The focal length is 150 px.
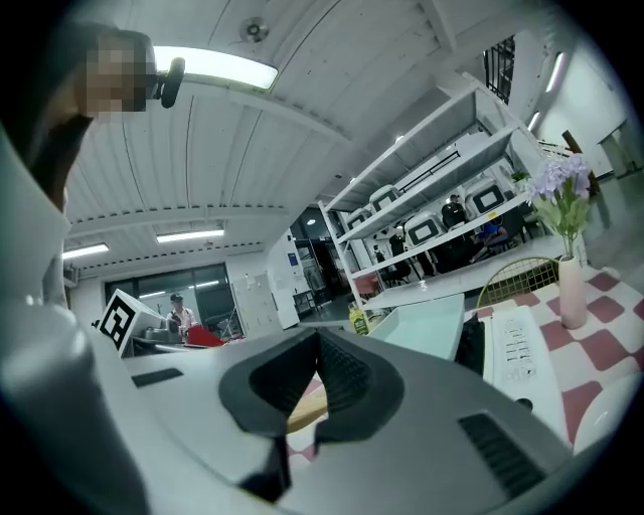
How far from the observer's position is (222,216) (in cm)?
245.0

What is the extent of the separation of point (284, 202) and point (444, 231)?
2931 millimetres

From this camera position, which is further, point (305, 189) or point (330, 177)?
point (305, 189)

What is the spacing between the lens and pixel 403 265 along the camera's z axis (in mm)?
2723

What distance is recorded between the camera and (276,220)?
374.0 cm

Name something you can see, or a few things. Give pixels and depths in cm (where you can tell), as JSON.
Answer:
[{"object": "handle", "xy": [308, 408]}, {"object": "pan", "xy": [428, 329], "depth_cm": 24.1}]

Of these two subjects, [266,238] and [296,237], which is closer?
[266,238]

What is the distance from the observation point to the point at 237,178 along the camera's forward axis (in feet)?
6.722

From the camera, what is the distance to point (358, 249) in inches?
270.20

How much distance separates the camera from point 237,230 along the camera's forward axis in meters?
3.461

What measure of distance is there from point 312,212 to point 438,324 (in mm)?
6921

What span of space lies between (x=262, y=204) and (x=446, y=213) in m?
3.256

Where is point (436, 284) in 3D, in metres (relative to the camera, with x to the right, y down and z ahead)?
(1.092, 0.273, 1.217)

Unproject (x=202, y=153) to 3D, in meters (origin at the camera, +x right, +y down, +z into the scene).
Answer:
(-1.460, -1.268, 1.398)

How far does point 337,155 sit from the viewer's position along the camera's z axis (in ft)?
7.080

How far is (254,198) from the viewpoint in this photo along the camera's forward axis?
2.655 m

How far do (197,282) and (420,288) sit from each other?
4.993 meters

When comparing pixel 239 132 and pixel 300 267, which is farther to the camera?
pixel 300 267
